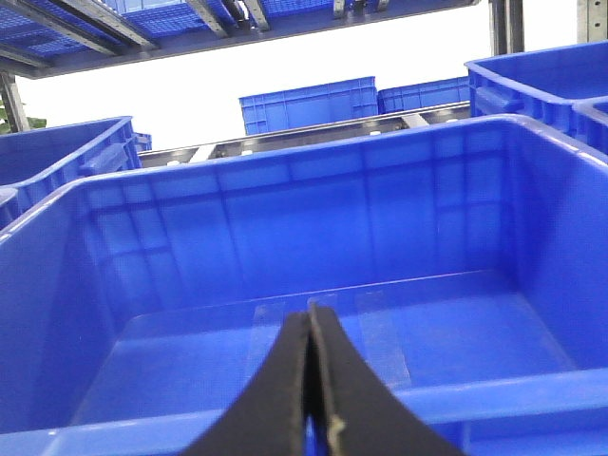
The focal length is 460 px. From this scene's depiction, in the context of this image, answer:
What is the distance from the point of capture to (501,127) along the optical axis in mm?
410

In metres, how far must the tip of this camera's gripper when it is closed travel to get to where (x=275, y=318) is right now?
0.342

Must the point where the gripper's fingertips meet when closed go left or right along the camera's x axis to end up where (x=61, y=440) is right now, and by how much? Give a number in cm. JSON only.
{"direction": "left", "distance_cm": 8.6}

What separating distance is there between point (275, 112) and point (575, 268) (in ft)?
3.595

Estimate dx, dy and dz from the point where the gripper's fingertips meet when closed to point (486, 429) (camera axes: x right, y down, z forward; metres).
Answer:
(0.058, 0.038, 0.037)

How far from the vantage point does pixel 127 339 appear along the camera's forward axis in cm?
46.0

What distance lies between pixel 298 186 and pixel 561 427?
31.0cm

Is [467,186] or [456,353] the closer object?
[456,353]

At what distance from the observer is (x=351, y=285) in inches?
18.68

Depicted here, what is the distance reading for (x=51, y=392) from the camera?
355 mm

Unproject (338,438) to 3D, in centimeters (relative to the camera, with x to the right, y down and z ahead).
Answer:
(0.4, 3.1, 6.5)

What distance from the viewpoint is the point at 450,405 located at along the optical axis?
15.5 centimetres

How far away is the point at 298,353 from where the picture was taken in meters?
0.090

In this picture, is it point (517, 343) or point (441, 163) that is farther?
point (441, 163)

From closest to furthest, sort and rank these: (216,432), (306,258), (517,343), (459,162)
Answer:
(216,432)
(517,343)
(459,162)
(306,258)

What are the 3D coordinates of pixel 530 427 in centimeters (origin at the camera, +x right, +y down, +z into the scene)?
(7.3, 6.9, 15.4)

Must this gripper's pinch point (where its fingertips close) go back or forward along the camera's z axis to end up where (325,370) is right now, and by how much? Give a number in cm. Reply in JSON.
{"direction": "back", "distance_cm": 3.2}

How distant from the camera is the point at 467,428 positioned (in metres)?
0.154

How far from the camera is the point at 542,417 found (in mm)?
152

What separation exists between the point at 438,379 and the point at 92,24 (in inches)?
62.05

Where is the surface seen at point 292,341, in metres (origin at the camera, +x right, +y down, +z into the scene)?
(-0.003, 0.025, 0.095)

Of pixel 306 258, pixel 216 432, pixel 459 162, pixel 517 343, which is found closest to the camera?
pixel 216 432

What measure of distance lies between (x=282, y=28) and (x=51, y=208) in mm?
1519

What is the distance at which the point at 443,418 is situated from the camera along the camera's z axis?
6.00 inches

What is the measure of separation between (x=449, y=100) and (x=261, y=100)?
2.158ft

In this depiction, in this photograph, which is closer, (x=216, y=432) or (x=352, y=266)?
(x=216, y=432)

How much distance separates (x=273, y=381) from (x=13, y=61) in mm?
1964
